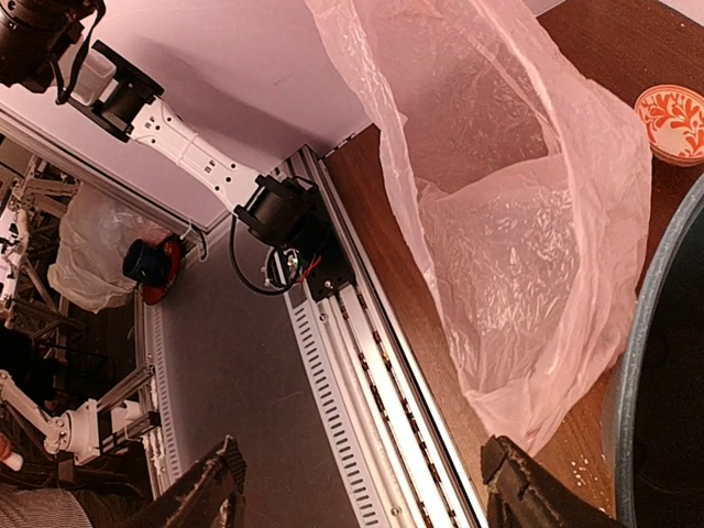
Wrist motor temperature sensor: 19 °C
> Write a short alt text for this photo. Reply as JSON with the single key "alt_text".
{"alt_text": "Wrist-camera view of an open, see-through plastic bag on a wooden surface, with a robot arm mounted on a metal rail beside it."}
> Farther one, the metal rail near (363, 363) or point (382, 213)?
point (382, 213)
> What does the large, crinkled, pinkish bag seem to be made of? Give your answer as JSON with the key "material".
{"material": "thin plastic"}
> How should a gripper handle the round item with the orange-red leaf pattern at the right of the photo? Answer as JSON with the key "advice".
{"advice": "Grip it gently by its edge and set it down softly, in case it is breakable."}
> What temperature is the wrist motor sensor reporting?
The wrist motor sensor is reporting 19 °C.
